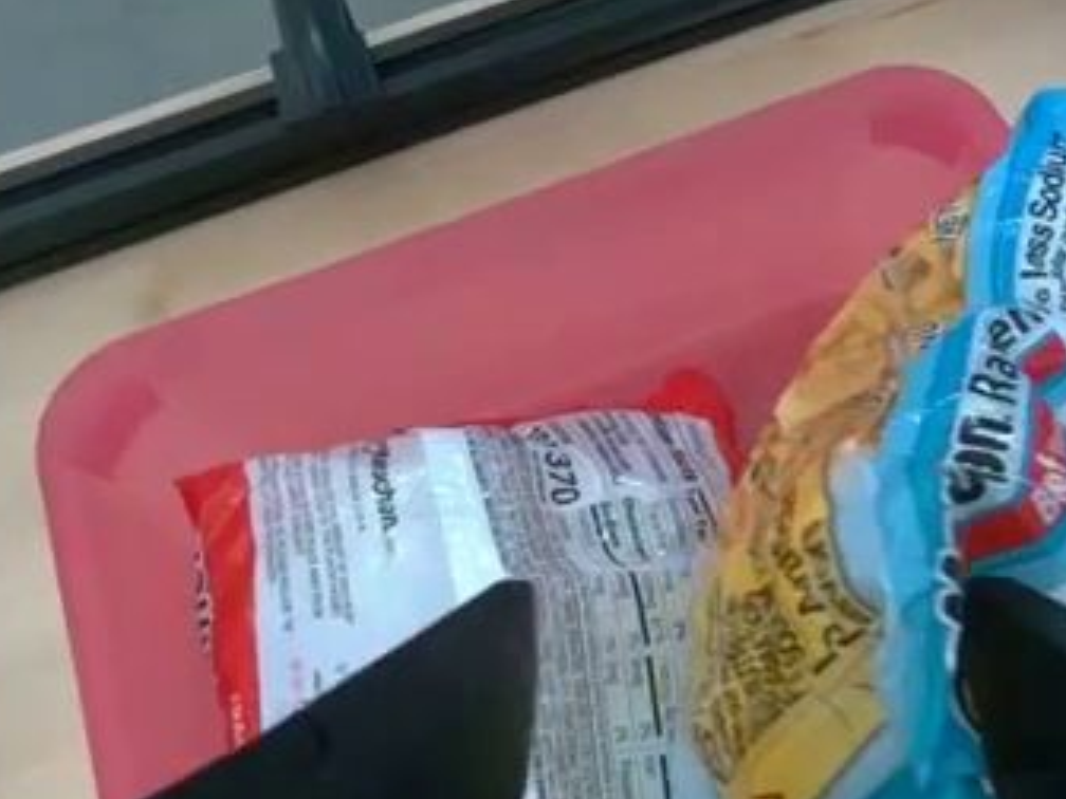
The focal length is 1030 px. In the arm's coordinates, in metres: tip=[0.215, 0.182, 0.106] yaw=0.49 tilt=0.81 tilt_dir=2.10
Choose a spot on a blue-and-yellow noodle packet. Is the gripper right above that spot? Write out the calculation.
Blue-and-yellow noodle packet: at (937, 546)
Going straight down, the gripper lands at: (765, 645)
Offset right in the picture ~ 0.017 m
Offset up in the picture ~ 0.006 m
Picture right, in the arm's axes = (cos(yaw), sin(yaw)) = (cos(0.49), sin(0.49)) = (0.882, 0.471)
Picture up, in the arm's axes = (-sin(yaw), cos(yaw)) = (-0.471, 0.882)
Move = offset right * picture right + offset up * picture up = 0.017 * (0.882, 0.471) + 0.006 * (-0.471, 0.882) = (0.012, 0.013) m
Goal = tip + move = (0.215, 0.182) + (0.012, 0.013) = (0.227, 0.195) m
Length of the move = sqrt(0.012**2 + 0.013**2) = 0.018 m
Lined up (within 0.02 m)? 0.018 < 0.02, so yes
